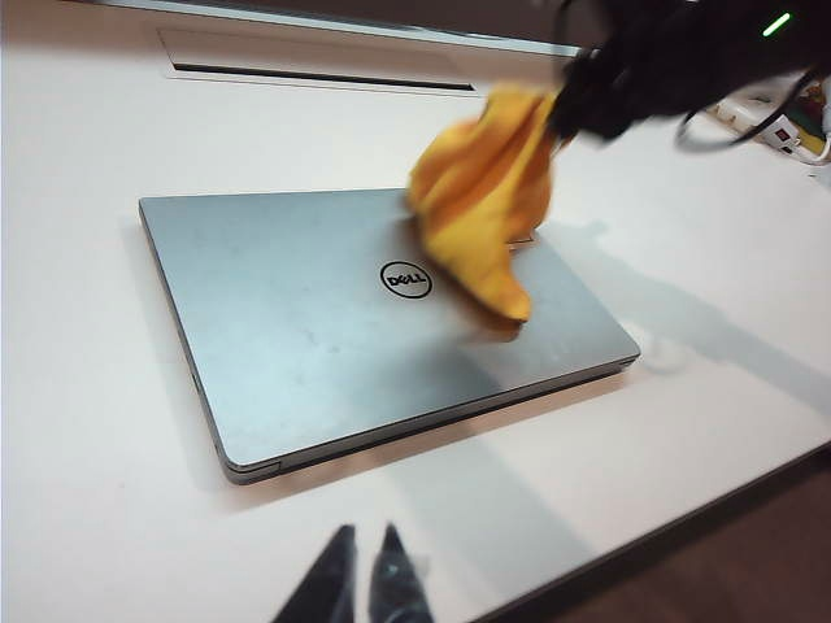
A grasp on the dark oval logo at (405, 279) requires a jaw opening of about 0.038 metres.
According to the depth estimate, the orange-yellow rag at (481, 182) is 0.465 metres from the camera.
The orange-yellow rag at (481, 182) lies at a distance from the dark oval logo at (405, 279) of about 0.100 metres.
